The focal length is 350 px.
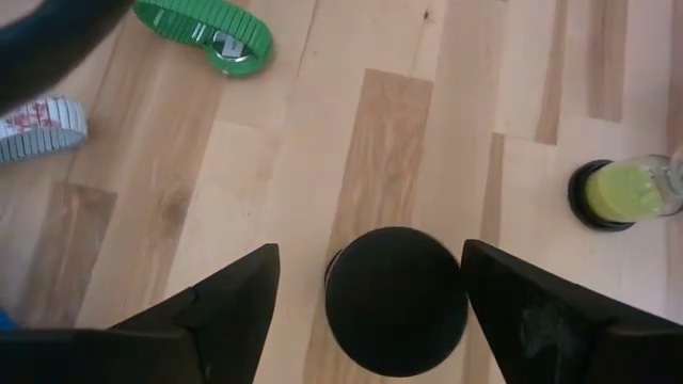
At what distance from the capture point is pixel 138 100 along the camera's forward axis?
0.715 feet

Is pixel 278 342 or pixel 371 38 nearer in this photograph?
pixel 278 342

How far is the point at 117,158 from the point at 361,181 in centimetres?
15.1

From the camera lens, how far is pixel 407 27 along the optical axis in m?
0.24

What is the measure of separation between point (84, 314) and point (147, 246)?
49 millimetres

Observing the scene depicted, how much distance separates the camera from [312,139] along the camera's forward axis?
219mm

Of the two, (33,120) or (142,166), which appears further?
(142,166)

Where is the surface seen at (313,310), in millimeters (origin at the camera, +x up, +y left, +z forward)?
(-67, 18, 201)

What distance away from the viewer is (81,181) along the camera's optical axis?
20.7 cm

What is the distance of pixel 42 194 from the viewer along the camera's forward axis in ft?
0.67

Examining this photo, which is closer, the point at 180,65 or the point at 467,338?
the point at 467,338

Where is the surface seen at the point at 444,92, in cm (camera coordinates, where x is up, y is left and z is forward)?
(6.9, -6.7, 23.0)

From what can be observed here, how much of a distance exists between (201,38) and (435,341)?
217 millimetres

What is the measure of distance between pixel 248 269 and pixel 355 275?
38mm

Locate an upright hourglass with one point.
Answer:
[396, 301]

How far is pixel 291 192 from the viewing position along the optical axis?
8.37 inches

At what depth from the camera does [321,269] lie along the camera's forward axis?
0.674 ft

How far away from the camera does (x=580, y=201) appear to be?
21.5 cm
